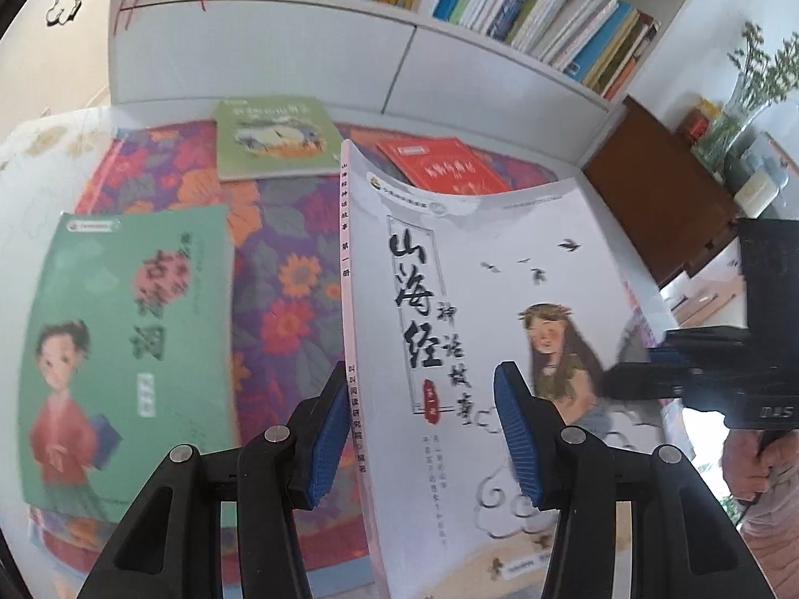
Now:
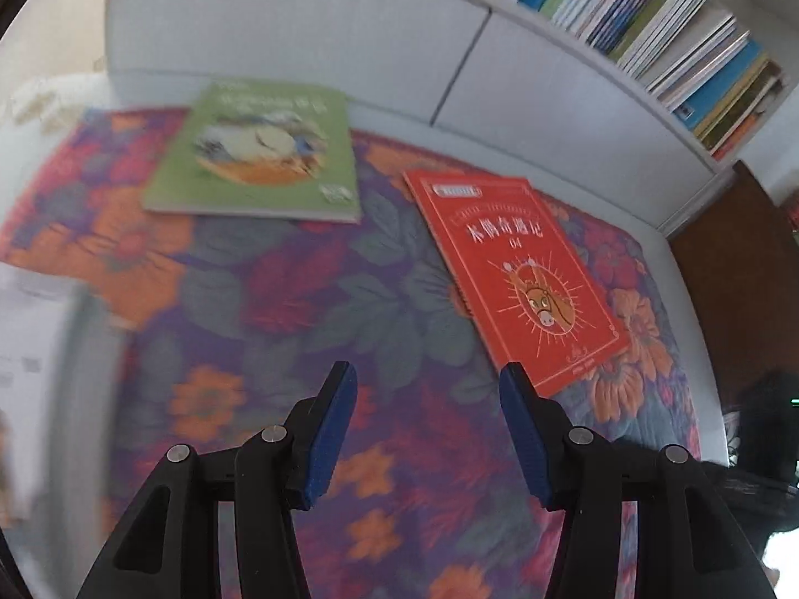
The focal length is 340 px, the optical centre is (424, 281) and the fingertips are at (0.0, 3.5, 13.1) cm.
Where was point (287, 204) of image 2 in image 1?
[316, 166]
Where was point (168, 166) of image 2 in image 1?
[224, 154]
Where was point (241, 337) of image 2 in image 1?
[310, 237]
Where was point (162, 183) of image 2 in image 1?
[226, 164]
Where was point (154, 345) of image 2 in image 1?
[257, 250]
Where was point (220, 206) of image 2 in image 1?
[272, 172]
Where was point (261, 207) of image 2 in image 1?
[299, 169]
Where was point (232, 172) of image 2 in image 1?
[271, 153]
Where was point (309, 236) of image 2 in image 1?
[332, 182]
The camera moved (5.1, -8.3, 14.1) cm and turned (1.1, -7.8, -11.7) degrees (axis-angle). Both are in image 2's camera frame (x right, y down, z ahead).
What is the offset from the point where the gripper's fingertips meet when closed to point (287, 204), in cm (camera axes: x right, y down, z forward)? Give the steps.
Same point in image 1: (316, 166)
Lens distortion: small
Without the rotation = (316, 166) rotated by (-1.1, 7.8, 11.7) degrees = (389, 162)
Shift in x = 389 − 287 = 102 px
Pixels from centre = 389 − 424 = -35 px
Depth = (focal length × move right − pixels from centre × move ahead) ÷ shift = (340 × 5.1 − (-35) × 14.1) ÷ 102 = (1734 − (-493.5)) ÷ 102 = 2227.5 ÷ 102 = 21.8 cm
Right of the camera ≈ -9.5 cm
Down from the camera ≈ -5.4 cm
Offset = (right, down, depth) − fingertips = (-9.5, -5.4, 21.8) − (0.0, 3.5, 13.1) = (-9.5, -8.9, 8.7) cm
Would closing now pinch that exact spot? no
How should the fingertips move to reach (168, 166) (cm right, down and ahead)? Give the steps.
Same point in image 1: (224, 154)
Lens distortion: too large to triangulate
Depth by eye ≈ 19.6 cm
Right of the camera ≈ -19.8 cm
Down from the camera ≈ -8.9 cm
Offset = (right, down, depth) − fingertips = (-19.8, -8.9, 19.6) − (0.0, 3.5, 13.1) = (-19.8, -12.4, 6.5) cm
Would closing now pinch that exact spot? no
